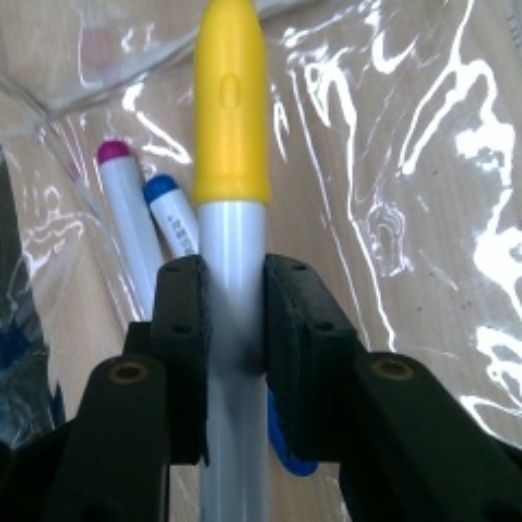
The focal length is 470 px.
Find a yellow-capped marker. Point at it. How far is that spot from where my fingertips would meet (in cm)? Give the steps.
Where the fingertips would meet: pixel (230, 288), depth ≈ 11.2 cm
Yellow-capped marker: pixel (231, 164), depth ≈ 11.0 cm
Ahead = object depth − fingertip depth = 11.0 − 11.2 = -0.2 cm
Right of the fingertips ≈ 0.0 cm
Down from the fingertips ≈ -2.9 cm
Straight-line distance = √(ahead² + right² + down²) = √((-0.2)² + 0.0² + (-2.9)²) = 2.9 cm
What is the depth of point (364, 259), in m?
0.197
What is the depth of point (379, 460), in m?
0.062
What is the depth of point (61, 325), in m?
0.212
